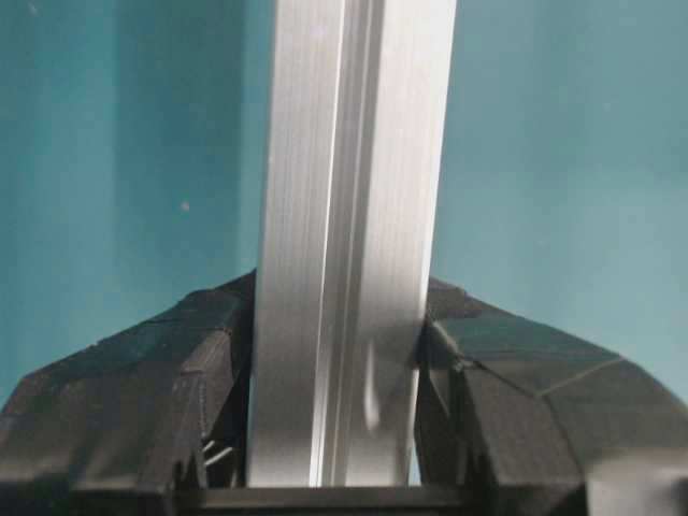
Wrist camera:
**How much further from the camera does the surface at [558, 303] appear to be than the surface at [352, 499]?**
From the viewpoint, the surface at [558, 303] is farther than the surface at [352, 499] by approximately 22.4 cm.

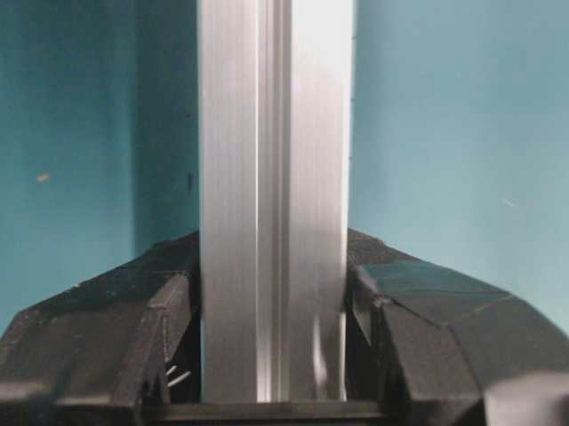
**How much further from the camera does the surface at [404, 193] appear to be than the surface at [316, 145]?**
From the viewpoint, the surface at [404, 193] is farther than the surface at [316, 145] by approximately 7.4 cm.

